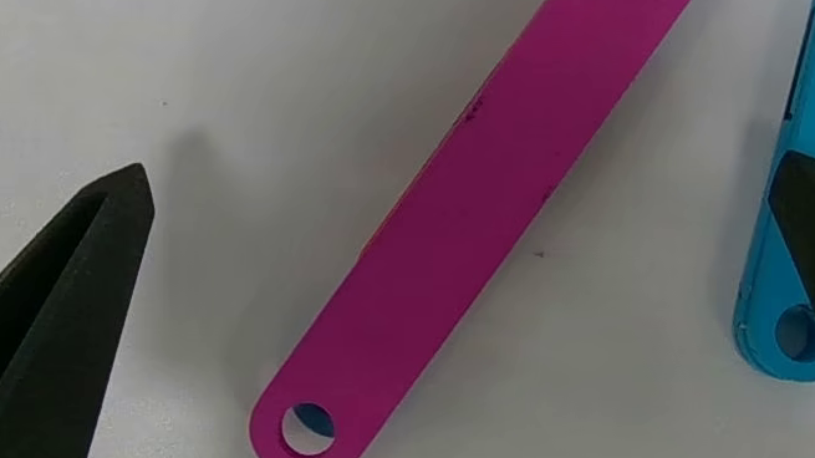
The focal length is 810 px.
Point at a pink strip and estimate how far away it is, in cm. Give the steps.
Position in the image: (523, 131)
Opposite edges: (456, 123), (551, 193)
Span in the image = √((551 − 456)² + (193 − 123)²) = 118 px
Physical span ≈ 1.9 cm
Distance from the camera = focal length × physical span / span in the image = 810 × 1.9 / 118 = 13.0 cm
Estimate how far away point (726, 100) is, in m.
0.143
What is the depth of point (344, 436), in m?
0.132
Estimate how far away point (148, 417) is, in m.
0.144
